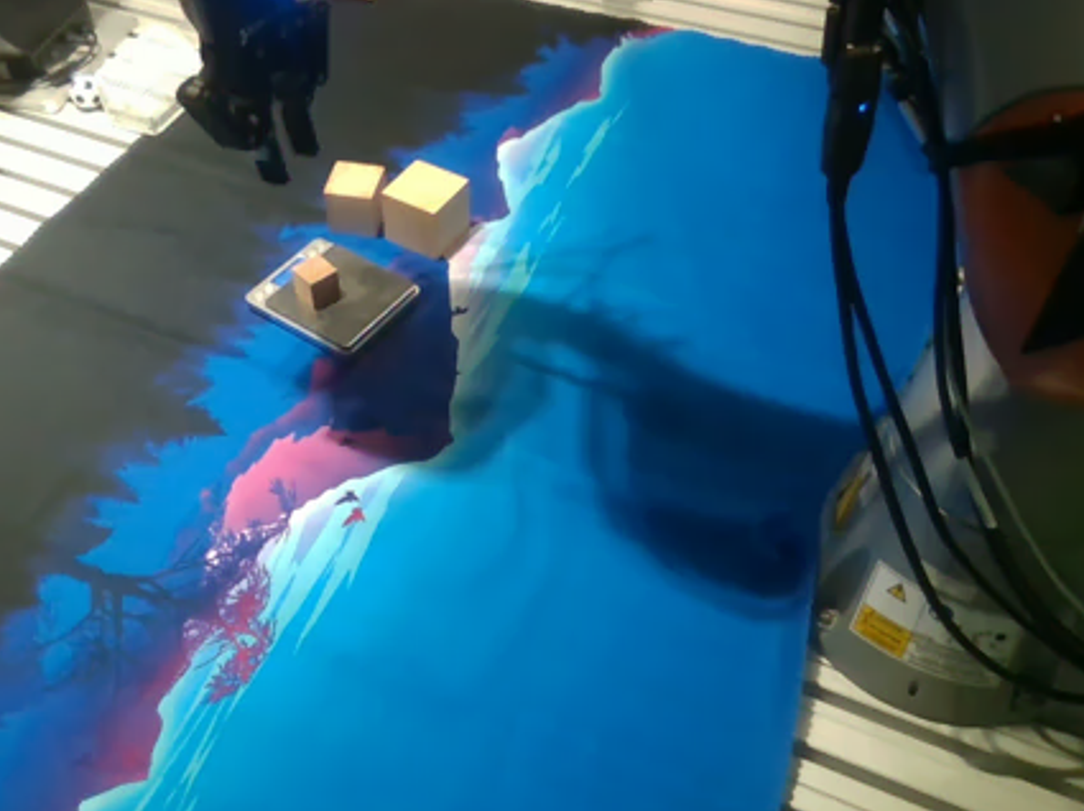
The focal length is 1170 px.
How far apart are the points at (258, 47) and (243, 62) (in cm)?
1.4
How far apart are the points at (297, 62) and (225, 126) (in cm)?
7.4
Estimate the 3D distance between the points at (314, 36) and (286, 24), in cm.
4.2
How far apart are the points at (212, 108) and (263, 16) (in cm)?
6.6
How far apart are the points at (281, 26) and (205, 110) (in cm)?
7.8
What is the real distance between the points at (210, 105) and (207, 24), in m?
0.05
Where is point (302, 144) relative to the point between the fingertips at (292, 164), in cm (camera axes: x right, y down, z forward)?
0.7, -1.6, 0.4
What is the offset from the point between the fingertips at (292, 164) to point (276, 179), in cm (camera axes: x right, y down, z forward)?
-0.9, 1.4, -1.7
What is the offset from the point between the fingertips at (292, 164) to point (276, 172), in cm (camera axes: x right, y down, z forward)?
-0.8, 1.0, -2.3
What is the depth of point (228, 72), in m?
0.76
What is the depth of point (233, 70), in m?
0.76
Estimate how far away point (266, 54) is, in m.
0.76
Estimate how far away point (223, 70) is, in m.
0.75
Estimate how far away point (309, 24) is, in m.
0.81
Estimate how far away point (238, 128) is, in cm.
77.2
